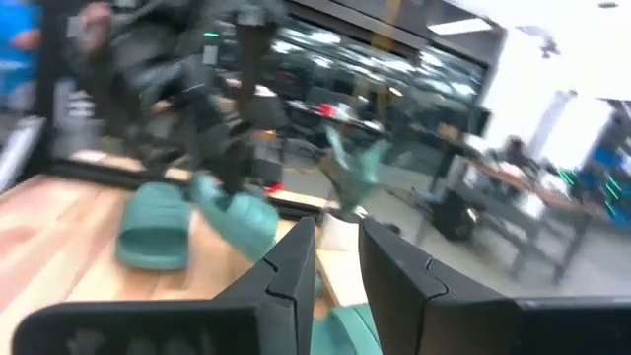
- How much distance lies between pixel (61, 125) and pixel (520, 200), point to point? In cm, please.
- about 371.6 centimetres
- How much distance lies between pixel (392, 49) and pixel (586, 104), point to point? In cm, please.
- about 250.2 centimetres
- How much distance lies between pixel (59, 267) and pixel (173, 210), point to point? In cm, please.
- about 15.7 centimetres
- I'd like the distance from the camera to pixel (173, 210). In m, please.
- about 0.511 metres
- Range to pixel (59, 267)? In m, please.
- about 0.403 metres
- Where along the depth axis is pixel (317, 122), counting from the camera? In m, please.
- about 4.761 metres
